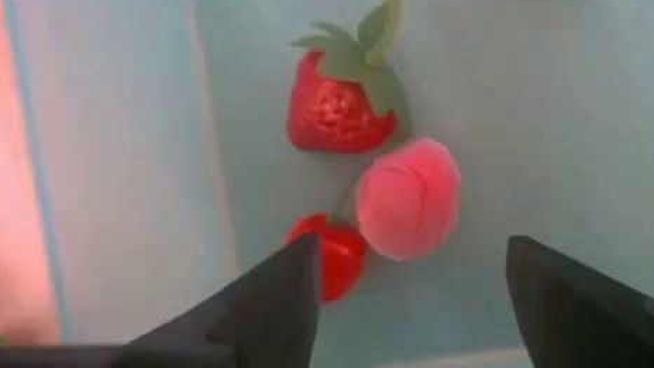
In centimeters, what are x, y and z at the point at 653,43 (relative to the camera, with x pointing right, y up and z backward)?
(10.0, 4.3, -13.1)

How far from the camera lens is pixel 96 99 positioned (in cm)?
15.7

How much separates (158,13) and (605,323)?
0.498ft

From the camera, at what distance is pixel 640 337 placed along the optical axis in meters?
0.06

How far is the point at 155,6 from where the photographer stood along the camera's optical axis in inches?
6.07

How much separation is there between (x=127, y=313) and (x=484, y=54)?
0.14 metres

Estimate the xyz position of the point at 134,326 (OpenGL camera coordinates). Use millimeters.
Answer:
(-63, -47, -155)

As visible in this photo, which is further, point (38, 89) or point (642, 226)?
point (38, 89)

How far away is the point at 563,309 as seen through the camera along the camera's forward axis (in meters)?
0.08

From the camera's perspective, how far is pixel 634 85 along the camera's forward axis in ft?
0.43

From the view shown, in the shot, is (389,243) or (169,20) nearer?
(389,243)

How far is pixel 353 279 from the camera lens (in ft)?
0.44

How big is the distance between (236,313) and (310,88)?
70mm

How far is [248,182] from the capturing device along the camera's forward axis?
14.9 centimetres

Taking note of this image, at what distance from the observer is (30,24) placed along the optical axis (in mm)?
160

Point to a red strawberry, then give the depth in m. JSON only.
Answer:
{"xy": [340, 100], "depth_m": 0.121}

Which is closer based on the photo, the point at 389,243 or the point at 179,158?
the point at 389,243

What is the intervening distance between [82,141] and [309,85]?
3.28 inches
